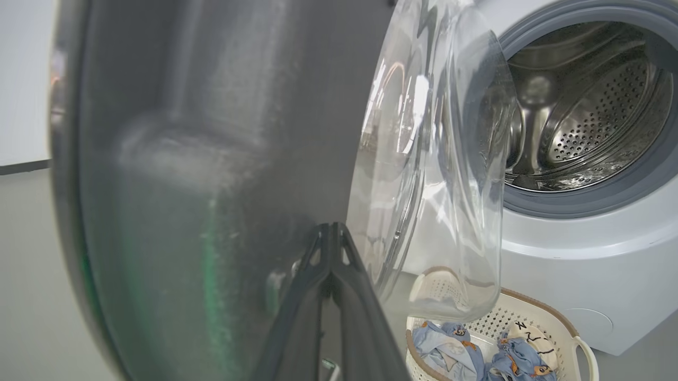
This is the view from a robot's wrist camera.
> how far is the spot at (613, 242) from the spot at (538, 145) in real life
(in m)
About 0.328 meters
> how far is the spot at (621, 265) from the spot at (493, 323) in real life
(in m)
About 0.243 meters
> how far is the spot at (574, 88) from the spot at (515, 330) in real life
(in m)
About 0.535 meters
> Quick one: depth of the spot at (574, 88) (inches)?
About 22.0 inches
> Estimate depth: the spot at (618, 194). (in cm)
About 37.3 centimeters
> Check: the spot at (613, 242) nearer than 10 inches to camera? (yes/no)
No
